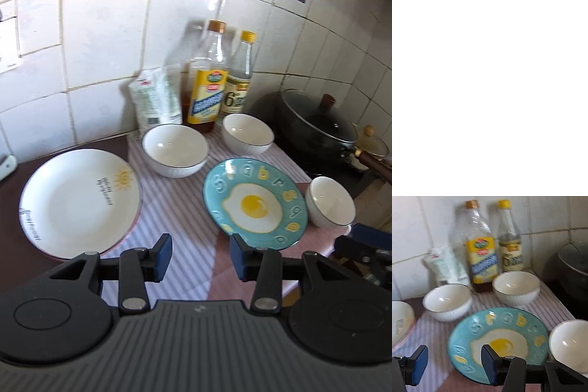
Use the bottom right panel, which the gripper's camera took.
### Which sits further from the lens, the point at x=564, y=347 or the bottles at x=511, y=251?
the bottles at x=511, y=251

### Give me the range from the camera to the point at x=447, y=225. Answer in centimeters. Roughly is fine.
around 50 cm

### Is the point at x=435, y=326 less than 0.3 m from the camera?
no

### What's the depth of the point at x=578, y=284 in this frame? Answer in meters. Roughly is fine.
around 0.43 m

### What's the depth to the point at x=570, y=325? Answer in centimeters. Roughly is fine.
around 34 cm

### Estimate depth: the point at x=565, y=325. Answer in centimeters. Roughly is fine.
around 33 cm

